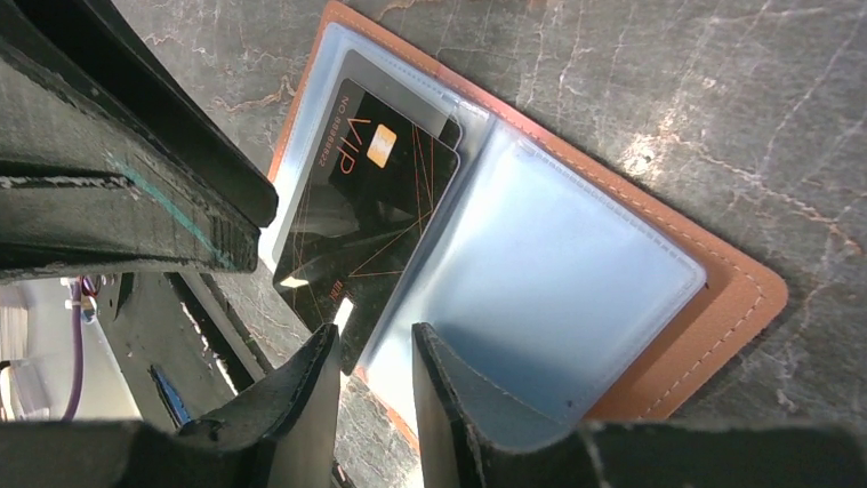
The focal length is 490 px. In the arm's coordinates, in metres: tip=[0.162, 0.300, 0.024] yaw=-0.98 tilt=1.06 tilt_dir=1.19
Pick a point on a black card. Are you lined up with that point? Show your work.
Black card: pixel (384, 166)
Spot straight below the gripper: (394, 329)
Offset right in the image: about -0.001 m
Offset up in the image: about 0.050 m
Image right, in the arm's axes = (cos(yaw), sin(yaw)) = (cos(-0.98), sin(-0.98)) = (0.557, -0.830)
Image up, in the arm's axes = (-sin(yaw), cos(yaw)) = (0.830, 0.557)
Move = offset right * image right + offset up * image up = -0.001 * (0.557, -0.830) + 0.050 * (0.830, 0.557) = (0.041, 0.029) m
Target = tip + move = (0.162, 0.300) + (0.041, 0.029) = (0.203, 0.329) m
Length of the move = sqrt(0.041^2 + 0.029^2) = 0.050 m
Lined up (within 0.02 m)? 0.050 >= 0.02, so no
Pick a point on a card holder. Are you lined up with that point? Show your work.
Card holder: pixel (545, 228)
Spot straight below the gripper: (394, 329)
Offset right in the image: about 0.049 m
Offset up in the image: about 0.031 m
Image right, in the arm's axes = (cos(yaw), sin(yaw)) = (cos(-0.98), sin(-0.98)) = (0.557, -0.830)
Image up, in the arm's axes = (-sin(yaw), cos(yaw)) = (0.830, 0.557)
Move = offset right * image right + offset up * image up = 0.049 * (0.557, -0.830) + 0.031 * (0.830, 0.557) = (0.053, -0.023) m
Target = tip + move = (0.162, 0.300) + (0.053, -0.023) = (0.215, 0.277) m
Length of the move = sqrt(0.053^2 + (-0.023)^2) = 0.058 m
Lined up (within 0.02 m)? 0.058 >= 0.02, so no
